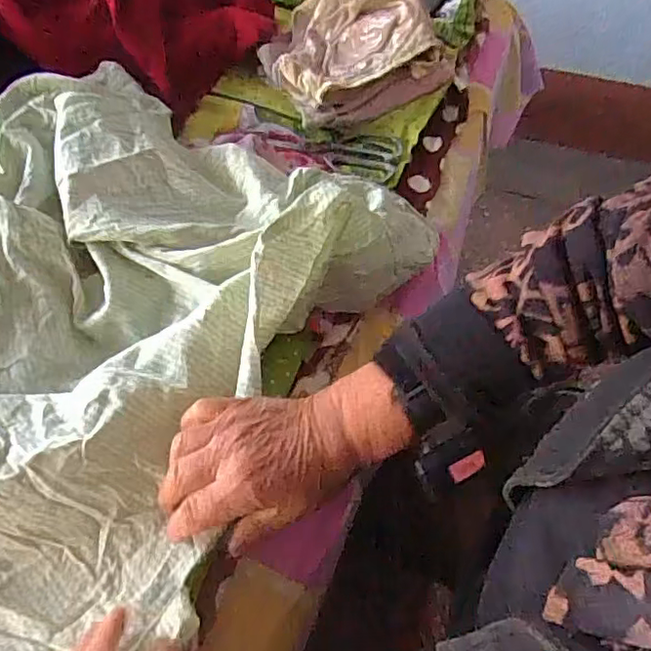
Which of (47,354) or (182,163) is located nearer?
(47,354)

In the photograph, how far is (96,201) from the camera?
50.4 centimetres

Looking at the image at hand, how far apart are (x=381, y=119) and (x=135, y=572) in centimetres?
52.4

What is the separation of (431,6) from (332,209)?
0.463m

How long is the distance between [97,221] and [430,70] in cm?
42.7

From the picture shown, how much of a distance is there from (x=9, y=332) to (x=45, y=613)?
213 millimetres

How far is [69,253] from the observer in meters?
0.509

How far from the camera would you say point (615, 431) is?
223 millimetres

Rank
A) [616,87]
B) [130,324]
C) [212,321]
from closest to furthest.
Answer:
1. [212,321]
2. [130,324]
3. [616,87]

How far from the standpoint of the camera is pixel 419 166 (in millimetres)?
638

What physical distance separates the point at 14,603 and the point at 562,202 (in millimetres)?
1347

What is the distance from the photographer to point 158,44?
67.3cm

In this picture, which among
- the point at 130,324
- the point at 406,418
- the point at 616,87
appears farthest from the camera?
the point at 616,87

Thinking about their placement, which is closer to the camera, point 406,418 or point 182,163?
point 406,418

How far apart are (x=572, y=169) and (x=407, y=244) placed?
992mm

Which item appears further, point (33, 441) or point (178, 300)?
point (178, 300)

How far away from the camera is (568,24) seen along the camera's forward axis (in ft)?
3.674

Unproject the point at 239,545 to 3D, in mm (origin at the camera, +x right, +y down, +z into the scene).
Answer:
(-58, 149, 401)

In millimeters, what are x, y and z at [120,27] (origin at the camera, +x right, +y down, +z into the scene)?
(-232, -341, 655)

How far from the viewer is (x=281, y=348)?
1.629ft

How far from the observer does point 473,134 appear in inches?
26.88

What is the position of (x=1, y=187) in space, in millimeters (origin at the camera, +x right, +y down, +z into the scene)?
(-277, -120, 501)

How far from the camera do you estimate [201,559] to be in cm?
39.5
